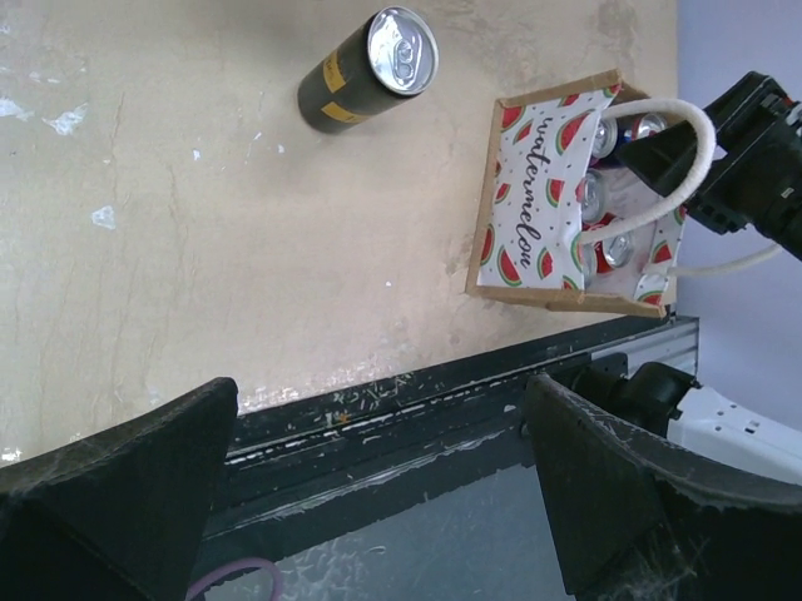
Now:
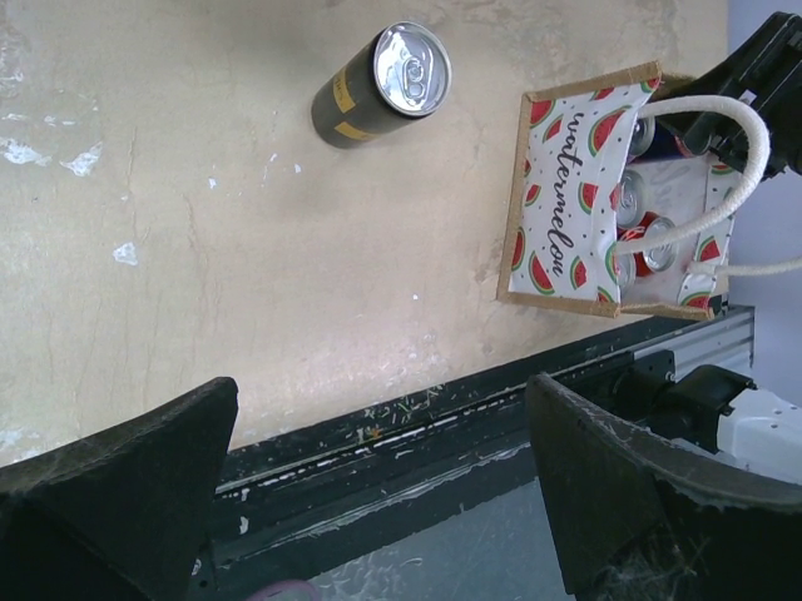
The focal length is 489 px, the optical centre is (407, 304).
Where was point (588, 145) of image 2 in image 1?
[555, 145]
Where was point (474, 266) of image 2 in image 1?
[445, 258]
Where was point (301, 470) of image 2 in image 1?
[269, 450]
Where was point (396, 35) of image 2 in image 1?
[389, 18]
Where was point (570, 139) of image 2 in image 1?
[539, 140]
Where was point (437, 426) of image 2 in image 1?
[405, 413]
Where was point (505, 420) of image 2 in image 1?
[470, 411]
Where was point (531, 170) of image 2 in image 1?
[502, 170]
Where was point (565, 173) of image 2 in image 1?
[534, 171]
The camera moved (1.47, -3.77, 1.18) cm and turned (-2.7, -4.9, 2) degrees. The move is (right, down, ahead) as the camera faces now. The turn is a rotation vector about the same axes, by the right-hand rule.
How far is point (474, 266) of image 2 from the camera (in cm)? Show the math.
Match in image 1: (445, 258)
Lens distortion: small
Without the rotation = (445, 258) rotated by (2.7, 4.9, -2) degrees = (486, 232)
Parallax in y = 232 − 266 = -34 px
Pixels from centre = 232 − 304 = -72 px
Depth = (focal length × move down − pixels from centre × move ahead) / parallax = (489 × (-3.77) − (-72) × 1.18) / (-34) = (-1843.53 − (-84.96)) / (-34) = -1758.57 / (-34) = 51.7 cm
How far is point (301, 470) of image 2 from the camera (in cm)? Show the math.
Match in image 1: (269, 450)
Lens distortion: small
Without the rotation = (269, 450) rotated by (2.7, 4.9, -2) degrees = (319, 426)
Parallax in y = 426 − 470 = -44 px
Pixels from centre = 426 − 304 = 122 px
Depth = (focal length × move down − pixels from centre × move ahead) / parallax = (489 × (-3.77) − 122 × 1.18) / (-44) = (-1843.53 − 143.96) / (-44) = -1987.49 / (-44) = 45.2 cm
